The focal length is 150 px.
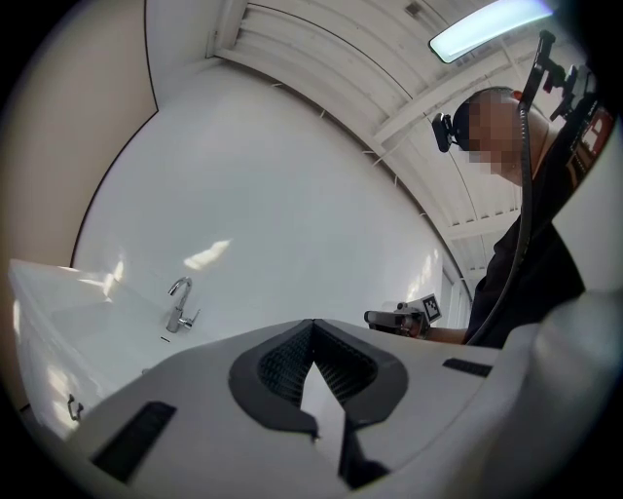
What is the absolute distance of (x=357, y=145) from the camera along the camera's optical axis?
138.2 centimetres

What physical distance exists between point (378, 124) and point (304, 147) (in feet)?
2.999

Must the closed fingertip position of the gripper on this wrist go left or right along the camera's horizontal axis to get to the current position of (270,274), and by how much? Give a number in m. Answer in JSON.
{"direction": "left", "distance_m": 0.226}

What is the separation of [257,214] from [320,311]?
2.238ft

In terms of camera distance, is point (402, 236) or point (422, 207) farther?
point (422, 207)

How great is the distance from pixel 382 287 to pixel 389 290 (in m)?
0.123

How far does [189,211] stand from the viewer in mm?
614

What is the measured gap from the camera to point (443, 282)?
2.358 meters

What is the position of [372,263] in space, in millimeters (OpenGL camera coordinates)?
(499, -125, -1139)

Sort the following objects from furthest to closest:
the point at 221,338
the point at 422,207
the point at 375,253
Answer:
the point at 422,207
the point at 375,253
the point at 221,338

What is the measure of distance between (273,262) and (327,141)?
1171 millimetres

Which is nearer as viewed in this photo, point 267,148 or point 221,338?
point 221,338

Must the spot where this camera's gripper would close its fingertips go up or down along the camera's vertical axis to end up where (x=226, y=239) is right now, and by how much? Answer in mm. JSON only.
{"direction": "up", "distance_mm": 99}

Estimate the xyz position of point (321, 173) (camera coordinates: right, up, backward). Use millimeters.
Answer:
(82, 569, -1053)

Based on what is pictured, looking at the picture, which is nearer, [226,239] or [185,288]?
[185,288]

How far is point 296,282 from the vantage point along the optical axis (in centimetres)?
82.4

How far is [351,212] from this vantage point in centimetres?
112.4

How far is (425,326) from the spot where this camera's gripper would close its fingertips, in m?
0.330

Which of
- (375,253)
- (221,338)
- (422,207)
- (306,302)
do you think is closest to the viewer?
(221,338)

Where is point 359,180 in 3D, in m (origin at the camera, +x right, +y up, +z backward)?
(0.452, 0.626, -1.258)

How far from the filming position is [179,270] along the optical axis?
1.830ft

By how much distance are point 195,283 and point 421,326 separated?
86.7 cm

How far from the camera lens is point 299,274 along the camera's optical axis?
2.756 ft

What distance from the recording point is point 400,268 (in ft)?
4.380

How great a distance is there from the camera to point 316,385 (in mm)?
712

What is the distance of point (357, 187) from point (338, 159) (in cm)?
30.7

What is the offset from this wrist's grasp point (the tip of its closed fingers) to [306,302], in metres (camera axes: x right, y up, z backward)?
(-0.036, -0.265, -0.720)
